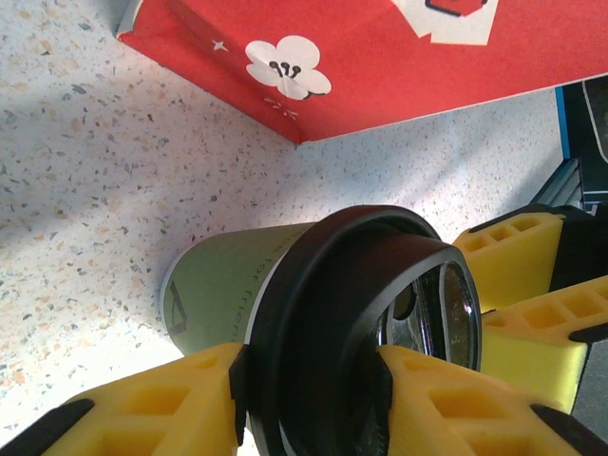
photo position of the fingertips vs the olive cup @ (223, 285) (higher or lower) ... Lower.
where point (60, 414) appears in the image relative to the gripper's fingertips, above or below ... Below.
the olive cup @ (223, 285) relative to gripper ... 1.1 inches to the left, then 0.0 inches up, then 1.2 inches forward.
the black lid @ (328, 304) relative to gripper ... 0.2 inches to the right, then 0.7 inches up, then 0.0 inches forward.
